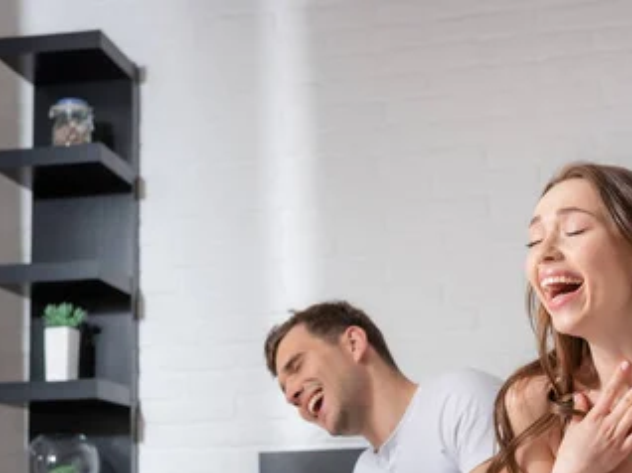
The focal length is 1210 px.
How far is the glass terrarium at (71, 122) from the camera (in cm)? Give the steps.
Endpoints: (70, 97), (70, 146)
Actual span: about 13.1 cm
Apparent span = 146 - 97 = 49 px
Distance from the camera = focal length * actual span / apparent span = 1210 * 13.1 / 49 = 323.5 cm
